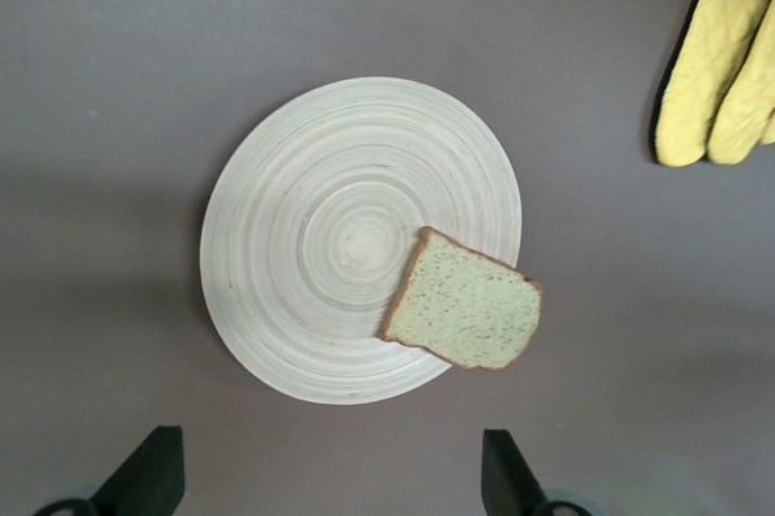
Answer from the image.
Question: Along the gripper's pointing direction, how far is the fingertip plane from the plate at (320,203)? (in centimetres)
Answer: 29.0 centimetres

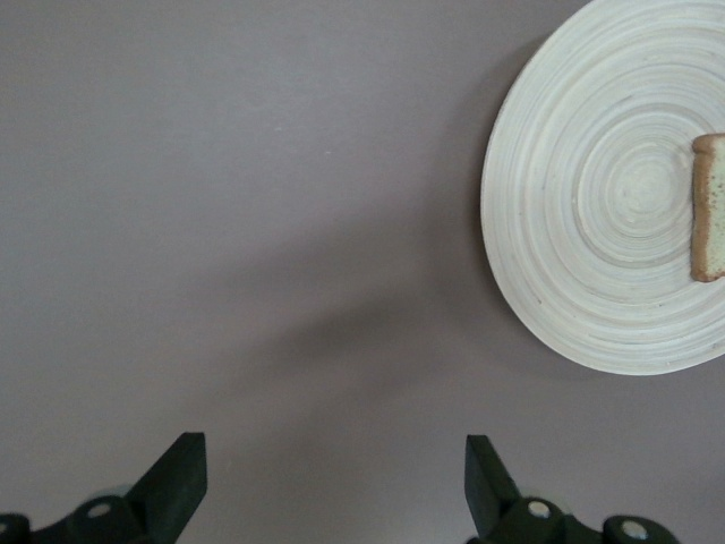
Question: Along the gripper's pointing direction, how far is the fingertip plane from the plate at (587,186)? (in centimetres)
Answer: 18.5 centimetres

